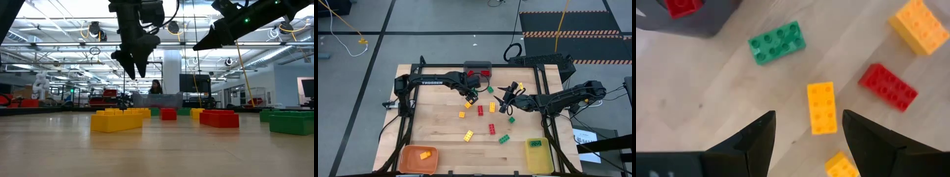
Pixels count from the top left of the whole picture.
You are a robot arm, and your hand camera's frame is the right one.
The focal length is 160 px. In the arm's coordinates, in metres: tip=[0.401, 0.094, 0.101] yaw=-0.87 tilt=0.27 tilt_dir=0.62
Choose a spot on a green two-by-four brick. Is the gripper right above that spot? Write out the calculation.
Green two-by-four brick: pixel (776, 42)
Spot straight below the gripper: (800, 98)
Error right in the picture ≈ -0.028 m
Error up in the picture ≈ 0.068 m
Picture right, in the arm's axes = (cos(yaw), sin(yaw)) = (cos(-0.87), sin(-0.87)) = (0.645, -0.764)
Picture up, in the arm's axes = (-sin(yaw), cos(yaw)) = (0.764, 0.645)
Move = error right * picture right + error up * picture up = -0.028 * (0.645, -0.764) + 0.068 * (0.764, 0.645) = (0.034, 0.065) m
New position = tip + move = (0.401, 0.094) + (0.034, 0.065) = (0.435, 0.159) m
Distance to move = sqrt(0.034^2 + 0.065^2) = 0.073 m
Lined up (within 0.02 m)? 0.073 >= 0.02, so no
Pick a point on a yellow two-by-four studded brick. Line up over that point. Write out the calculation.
Yellow two-by-four studded brick: pixel (822, 108)
Spot straight below the gripper: (800, 98)
Error right in the picture ≈ 0.026 m
Error up in the picture ≈ -0.008 m
Picture right, in the arm's axes = (cos(yaw), sin(yaw)) = (cos(-0.87), sin(-0.87)) = (0.645, -0.764)
Picture up, in the arm's axes = (-sin(yaw), cos(yaw)) = (0.764, 0.645)
Move = error right * picture right + error up * picture up = 0.026 * (0.645, -0.764) + (-0.008) * (0.764, 0.645) = (0.011, -0.025) m
New position = tip + move = (0.401, 0.094) + (0.011, -0.025) = (0.412, 0.069) m
Distance to move = sqrt(0.011^2 + (-0.025)^2) = 0.027 m
Lined up already (within 0.02 m)? 0.027 >= 0.02, so no
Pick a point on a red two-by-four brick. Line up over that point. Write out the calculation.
Red two-by-four brick: pixel (887, 86)
Spot straight below the gripper: (800, 98)
Error right in the picture ≈ 0.106 m
Error up in the picture ≈ 0.017 m
Picture right, in the arm's axes = (cos(yaw), sin(yaw)) = (cos(-0.87), sin(-0.87)) = (0.645, -0.764)
Picture up, in the arm's axes = (-sin(yaw), cos(yaw)) = (0.764, 0.645)
Move = error right * picture right + error up * picture up = 0.106 * (0.645, -0.764) + 0.017 * (0.764, 0.645) = (0.081, -0.070) m
New position = tip + move = (0.401, 0.094) + (0.081, -0.070) = (0.482, 0.024) m
Distance to move = sqrt(0.081^2 + (-0.070)^2) = 0.107 m
Lined up already (within 0.02 m)? 0.107 >= 0.02, so no
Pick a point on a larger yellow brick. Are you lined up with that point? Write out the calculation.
Larger yellow brick: pixel (919, 25)
Spot straight below the gripper: (800, 98)
Error right in the picture ≈ 0.137 m
Error up in the picture ≈ 0.086 m
Picture right, in the arm's axes = (cos(yaw), sin(yaw)) = (cos(-0.87), sin(-0.87)) = (0.645, -0.764)
Picture up, in the arm's axes = (-sin(yaw), cos(yaw)) = (0.764, 0.645)
Move = error right * picture right + error up * picture up = 0.137 * (0.645, -0.764) + 0.086 * (0.764, 0.645) = (0.154, -0.049) m
New position = tip + move = (0.401, 0.094) + (0.154, -0.049) = (0.555, 0.045) m
Distance to move = sqrt(0.154^2 + (-0.049)^2) = 0.162 m
Lined up (within 0.02 m)? 0.162 >= 0.02, so no
